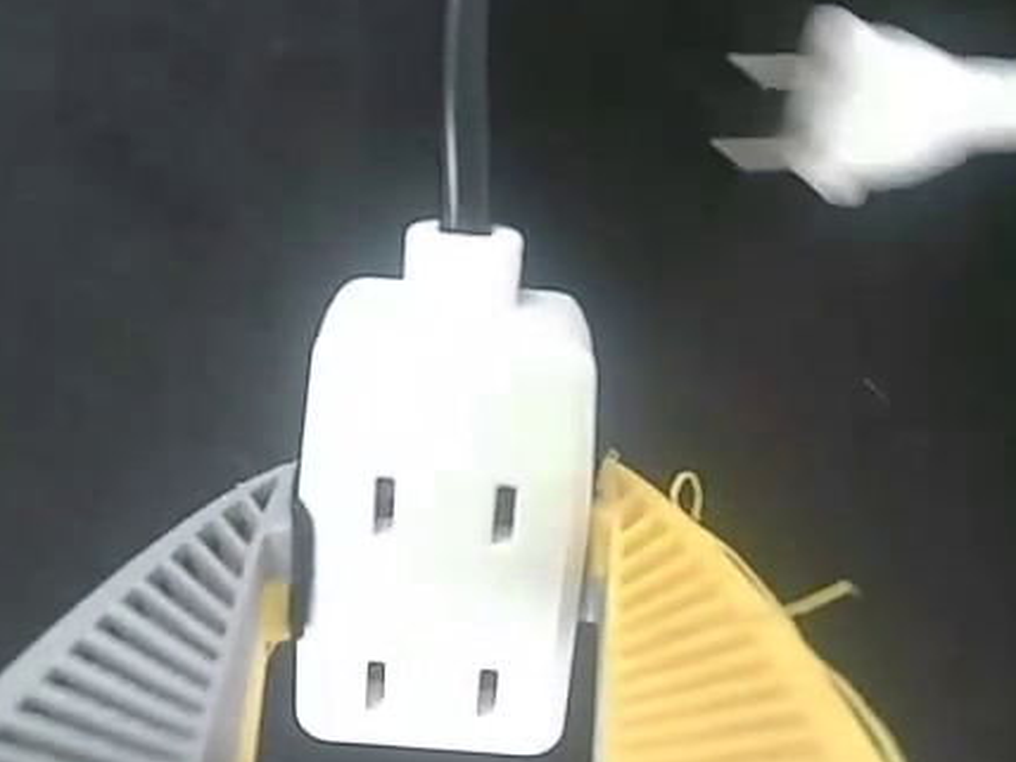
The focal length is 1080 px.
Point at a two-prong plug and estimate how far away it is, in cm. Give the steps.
Location: (900, 122)
Opposite edges: (879, 191), (919, 40)
Apparent span = √((919 - 879)² + (191 - 40)²) = 156 px
Real span ≈ 2.3 cm
Depth = focal length × real span / apparent span = 1080 × 2.3 / 156 = 15.9 cm
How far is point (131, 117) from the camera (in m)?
0.158
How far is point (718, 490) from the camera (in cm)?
19.9
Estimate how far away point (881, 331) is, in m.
0.181
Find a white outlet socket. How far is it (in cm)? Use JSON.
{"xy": [445, 499], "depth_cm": 12.2}
